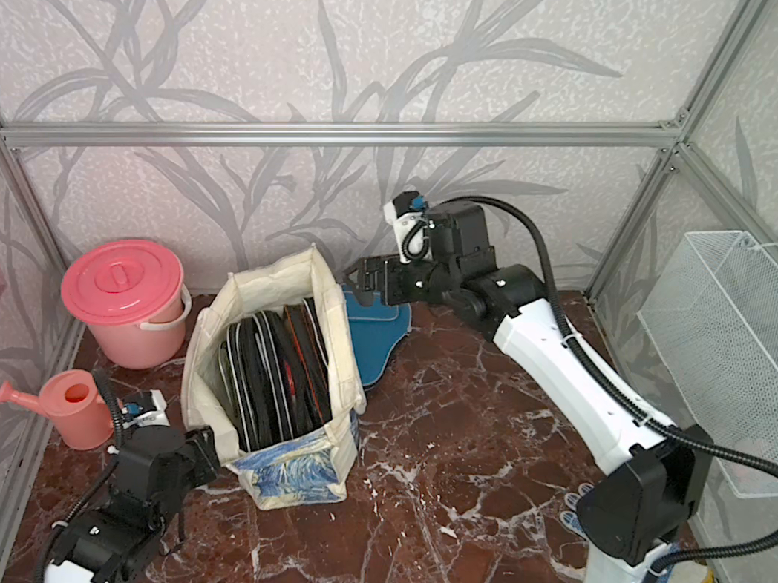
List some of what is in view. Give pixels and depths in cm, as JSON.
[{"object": "pink bucket with lid", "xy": [133, 297], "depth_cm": 97.4}, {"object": "aluminium cage frame", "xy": [65, 305], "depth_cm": 96.4}]
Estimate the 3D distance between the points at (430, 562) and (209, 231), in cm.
76.2
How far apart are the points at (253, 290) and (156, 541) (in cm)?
45.0
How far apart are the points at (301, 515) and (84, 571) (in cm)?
44.2
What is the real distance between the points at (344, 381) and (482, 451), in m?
0.344
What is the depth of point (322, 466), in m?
0.846
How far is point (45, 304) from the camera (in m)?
1.145
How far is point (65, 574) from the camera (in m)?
0.519
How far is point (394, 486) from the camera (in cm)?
93.8
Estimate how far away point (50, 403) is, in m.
0.911
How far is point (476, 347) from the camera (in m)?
1.133
